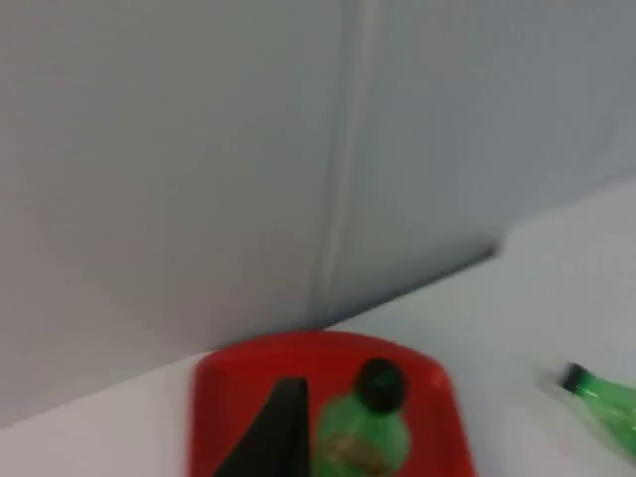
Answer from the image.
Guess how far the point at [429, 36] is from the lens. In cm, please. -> 43.8
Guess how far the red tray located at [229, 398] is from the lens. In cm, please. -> 56.7
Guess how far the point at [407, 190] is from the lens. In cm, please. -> 58.0
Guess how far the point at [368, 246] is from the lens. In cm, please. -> 61.9
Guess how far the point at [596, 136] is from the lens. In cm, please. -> 72.2
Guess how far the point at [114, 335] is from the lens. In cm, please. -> 50.5
